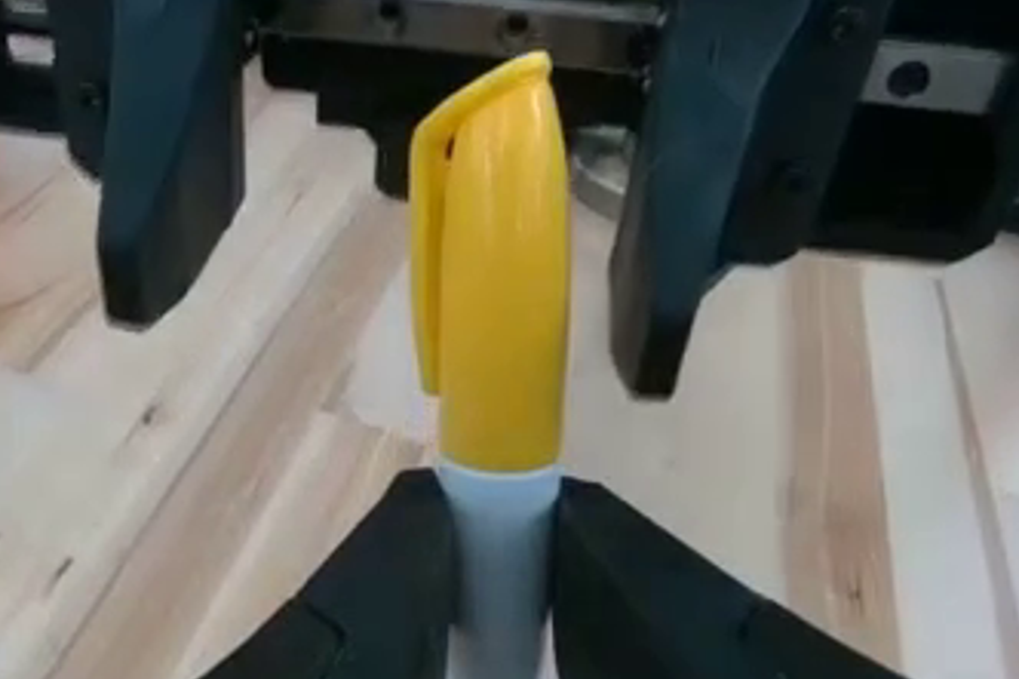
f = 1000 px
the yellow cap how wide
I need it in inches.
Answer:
My estimate is 0.6in.
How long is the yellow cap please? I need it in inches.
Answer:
1.5in, roughly.
